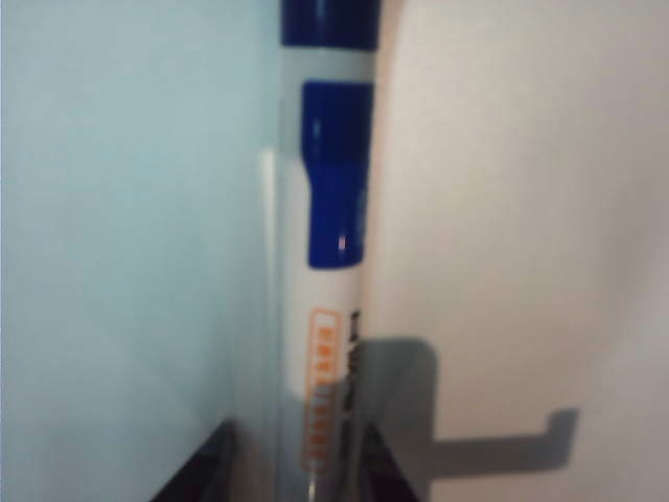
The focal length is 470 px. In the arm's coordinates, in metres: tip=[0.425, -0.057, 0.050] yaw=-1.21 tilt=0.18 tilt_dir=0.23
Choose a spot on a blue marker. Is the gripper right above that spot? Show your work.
Blue marker: pixel (329, 263)
Spot straight below the gripper: (297, 442)
Offset right in the picture ~ 0.005 m
Offset up in the picture ~ 0.040 m
Picture right, in the arm's axes = (cos(yaw), sin(yaw)) = (cos(-1.21), sin(-1.21)) = (0.353, -0.936)
Picture up, in the arm's axes = (-sin(yaw), cos(yaw)) = (0.936, 0.353)
Move = offset right * picture right + offset up * picture up = 0.005 * (0.353, -0.936) + 0.040 * (0.936, 0.353) = (0.039, 0.009) m
New position = tip + move = (0.425, -0.057) + (0.039, 0.009) = (0.464, -0.048) m
Distance to move = sqrt(0.039**2 + 0.009**2) = 0.040 m
Lined up (within 0.02 m)? 0.040 >= 0.02, so no
